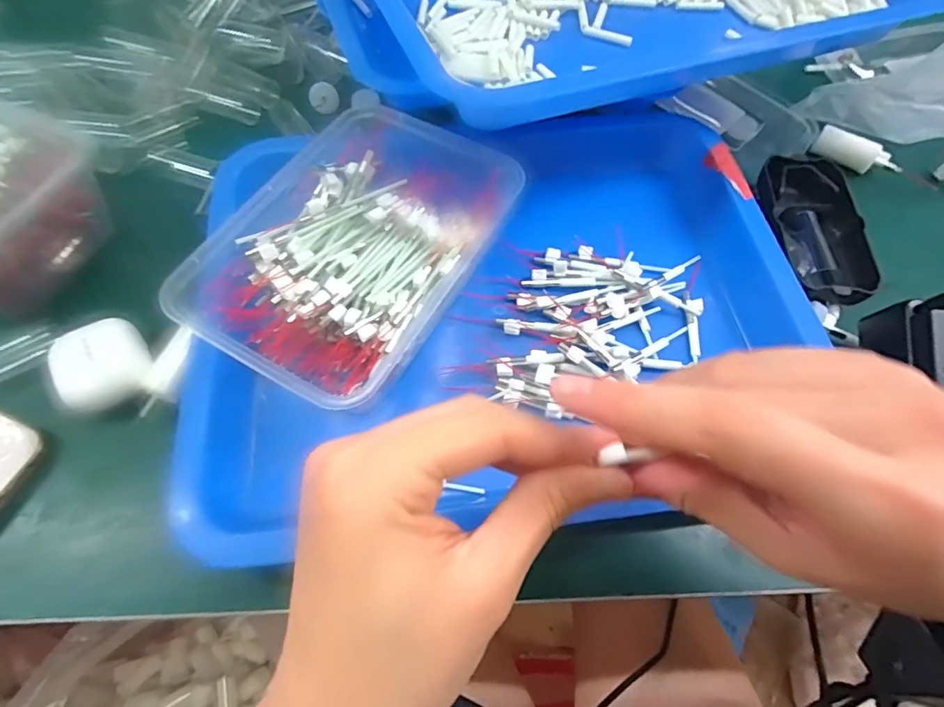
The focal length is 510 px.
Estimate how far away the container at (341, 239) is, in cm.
28.0
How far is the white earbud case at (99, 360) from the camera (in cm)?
27.7
